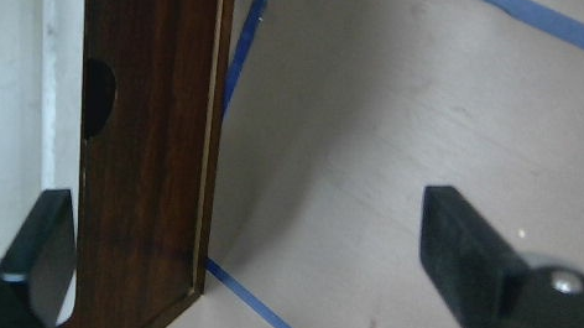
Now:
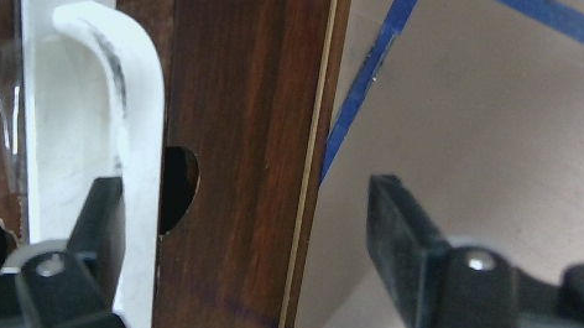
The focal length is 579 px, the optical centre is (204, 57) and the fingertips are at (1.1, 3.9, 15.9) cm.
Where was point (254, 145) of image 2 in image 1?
[162, 71]
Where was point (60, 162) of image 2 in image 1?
[0, 50]
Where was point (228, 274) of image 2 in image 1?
[144, 188]
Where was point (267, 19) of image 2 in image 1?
out of view
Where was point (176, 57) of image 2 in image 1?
out of view
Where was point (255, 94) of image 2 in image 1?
[161, 25]
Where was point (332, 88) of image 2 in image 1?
[227, 28]
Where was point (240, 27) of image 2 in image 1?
out of view
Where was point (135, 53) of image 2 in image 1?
out of view
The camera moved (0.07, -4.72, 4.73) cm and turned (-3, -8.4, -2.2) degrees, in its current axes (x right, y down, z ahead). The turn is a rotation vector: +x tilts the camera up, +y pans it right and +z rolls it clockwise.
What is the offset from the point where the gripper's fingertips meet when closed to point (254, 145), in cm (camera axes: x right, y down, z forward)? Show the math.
In image 1: (162, 71)
Lens distortion: small
Corrected for the turn = (162, 71) rotated by (3, 8.4, 2.2) degrees = (247, 41)
Shift in y = 41 - 145 = -104 px
Pixels from centre = 41 - 57 = -16 px
Depth = (focal length * move down - pixels from centre * move ahead) / shift = (579 * (-4.72) - (-16) * 4.73) / (-104) = (-2732.88 - (-75.68)) / (-104) = -2657.2 / (-104) = 25.5 cm
Right of the camera = (x - centre x) * depth / focal length = (254 - 204) * 25.5 / 579 = 2.2 cm
Down from the camera = (y - centre y) * depth / focal length = (145 - 57) * 25.5 / 579 = 3.9 cm
Offset = (right, down, depth) - fingertips = (2.2, 3.9, 25.5) - (1.1, 3.9, 15.9) = (1.1, 0.0, 9.6) cm
Would closing now pinch that exact spot? no
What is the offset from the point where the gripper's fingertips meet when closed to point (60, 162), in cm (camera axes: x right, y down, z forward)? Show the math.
In image 1: (0, 50)
Lens distortion: small
Corrected for the turn = (0, 50) rotated by (3, 8.4, 2.2) degrees = (92, 15)
Shift in y = 15 - 162 = -147 px
Pixels from centre = 15 - 57 = -42 px
Depth = (focal length * move down - pixels from centre * move ahead) / shift = (579 * (-4.72) - (-42) * 4.73) / (-147) = (-2732.88 - (-198.66)) / (-147) = -2534.22 / (-147) = 17.2 cm
Right of the camera = (x - centre x) * depth / focal length = (60 - 204) * 17.2 / 579 = -4.3 cm
Down from the camera = (y - centre y) * depth / focal length = (162 - 57) * 17.2 / 579 = 3.1 cm
Offset = (right, down, depth) - fingertips = (-4.3, 3.1, 17.2) - (1.1, 3.9, 15.9) = (-5.4, -0.8, 1.3) cm
Would closing now pinch that exact spot? no
